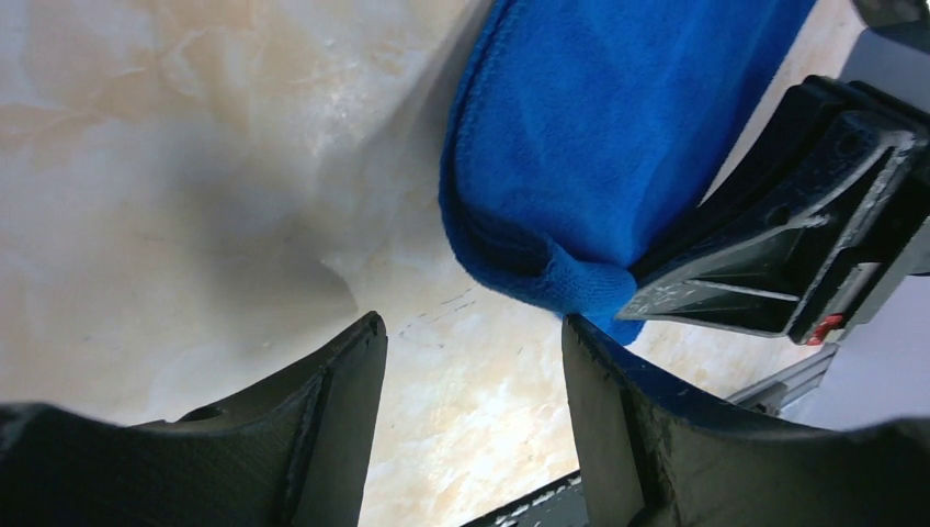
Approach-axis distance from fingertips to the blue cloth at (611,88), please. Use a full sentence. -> Only counting the approach direction, the blue cloth at (611,88) is forward of the fingertip plane by 0.086 metres.
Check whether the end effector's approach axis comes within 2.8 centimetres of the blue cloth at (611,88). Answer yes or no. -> No
